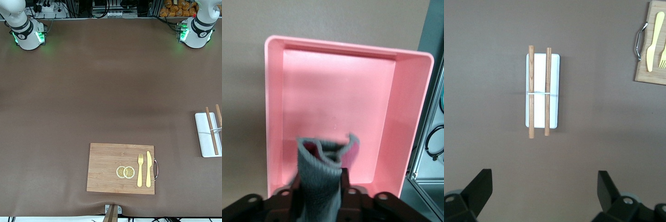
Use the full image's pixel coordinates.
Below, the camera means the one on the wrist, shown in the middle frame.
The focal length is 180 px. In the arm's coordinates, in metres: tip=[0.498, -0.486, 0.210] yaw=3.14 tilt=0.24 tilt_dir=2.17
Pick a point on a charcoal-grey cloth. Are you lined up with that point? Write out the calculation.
Charcoal-grey cloth: pixel (319, 176)
Going straight down, the gripper lands at: (323, 177)
Offset right in the picture ≈ -0.005 m
Offset up in the picture ≈ 0.025 m
Picture right, in the arm's axes = (cos(yaw), sin(yaw)) = (cos(3.14), sin(3.14)) = (-1.000, 0.002)
Picture up, in the arm's axes = (-sin(yaw), cos(yaw)) = (-0.002, -1.000)
Move = offset right · picture right + offset up · picture up = -0.005 · (-1.000, 0.002) + 0.025 · (-0.002, -1.000) = (0.005, -0.025) m
New position = tip + move = (0.498, -0.486) + (0.005, -0.025) = (0.503, -0.511) m
Length of the move = √(0.005² + (-0.025)²) = 0.025 m
Lined up (within 0.02 m)? 0.025 ≥ 0.02, so no
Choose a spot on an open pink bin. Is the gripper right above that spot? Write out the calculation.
Open pink bin: pixel (389, 115)
Going straight down, the gripper lands at: (323, 177)
Offset right in the picture ≈ 0.158 m
Offset up in the picture ≈ -0.019 m, ignoring height (the point only appears above the landing spot because of the viewpoint)
Picture right, in the arm's axes = (cos(yaw), sin(yaw)) = (cos(3.14), sin(3.14)) = (-1.000, 0.002)
Picture up, in the arm's axes = (-sin(yaw), cos(yaw)) = (-0.002, -1.000)
Move = offset right · picture right + offset up · picture up = 0.158 · (-1.000, 0.002) + (-0.019) · (-0.002, -1.000) = (-0.158, 0.019) m
New position = tip + move = (0.498, -0.486) + (-0.158, 0.019) = (0.340, -0.467) m
Length of the move = √((-0.158)² + 0.019²) = 0.159 m
Lined up (within 0.02 m)? 0.159 ≥ 0.02, so no
